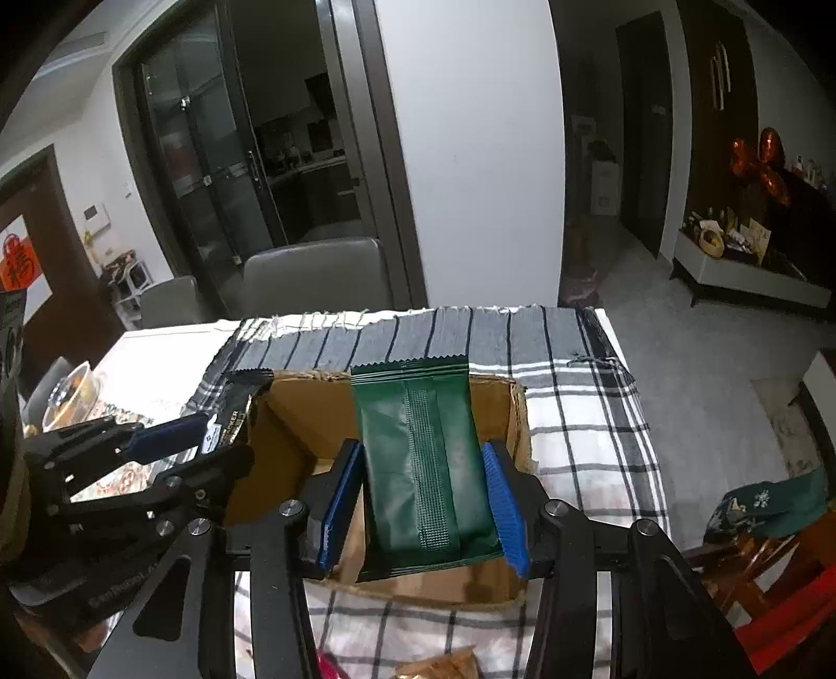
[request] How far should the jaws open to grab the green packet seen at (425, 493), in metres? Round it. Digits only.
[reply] 0.04
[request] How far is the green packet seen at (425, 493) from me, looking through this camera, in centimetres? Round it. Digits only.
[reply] 10
